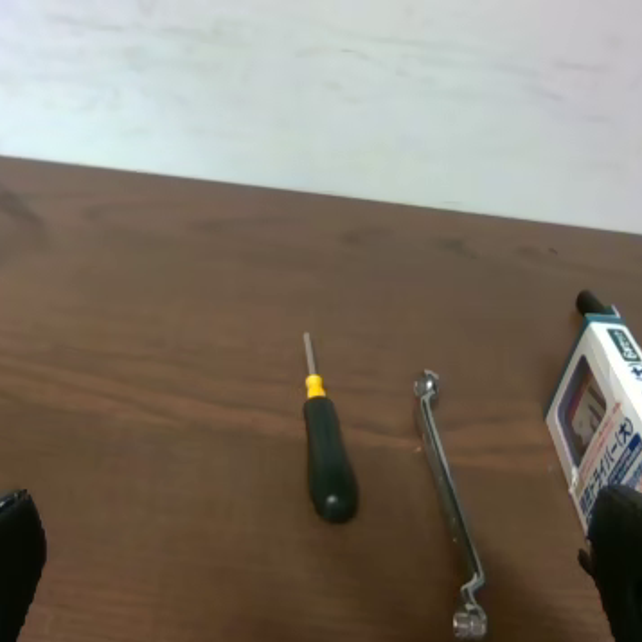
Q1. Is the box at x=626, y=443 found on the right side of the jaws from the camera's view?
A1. yes

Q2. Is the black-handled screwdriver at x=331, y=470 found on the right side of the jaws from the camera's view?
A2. yes

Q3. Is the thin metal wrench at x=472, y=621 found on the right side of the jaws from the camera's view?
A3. yes

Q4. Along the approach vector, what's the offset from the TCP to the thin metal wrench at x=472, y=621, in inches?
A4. ~4.0 inches

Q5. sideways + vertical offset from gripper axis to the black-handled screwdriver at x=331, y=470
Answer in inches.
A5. 0.5 inches right; 4.7 inches down

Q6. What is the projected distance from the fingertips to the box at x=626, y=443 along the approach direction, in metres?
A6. ~0.148 metres

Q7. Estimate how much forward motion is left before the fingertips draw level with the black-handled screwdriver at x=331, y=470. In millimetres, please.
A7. ~164 millimetres

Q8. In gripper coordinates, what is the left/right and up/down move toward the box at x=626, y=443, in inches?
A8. 5.8 inches right; 3.6 inches down

